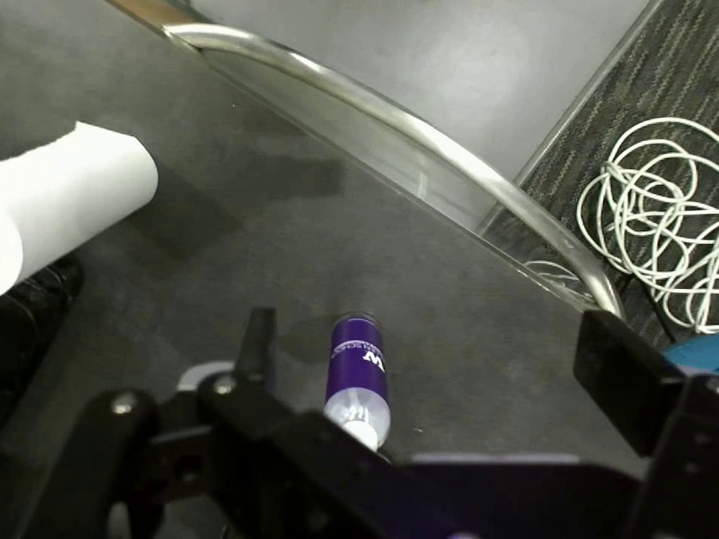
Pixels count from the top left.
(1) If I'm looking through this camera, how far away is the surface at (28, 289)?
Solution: Approx. 47.6 cm
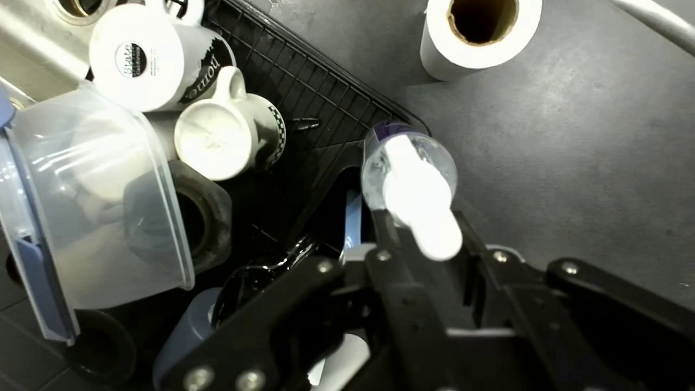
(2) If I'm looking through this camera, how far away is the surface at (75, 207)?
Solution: Approx. 27.2 cm
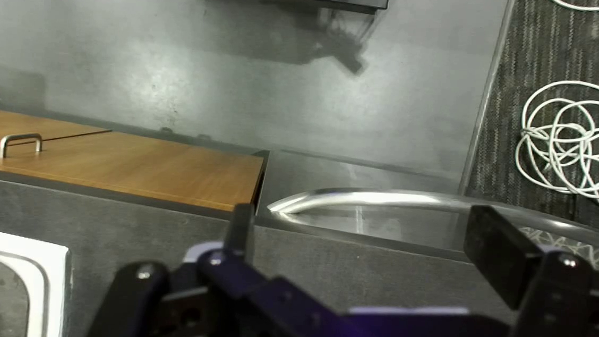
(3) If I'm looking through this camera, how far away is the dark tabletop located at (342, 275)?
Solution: Approx. 44.0 cm
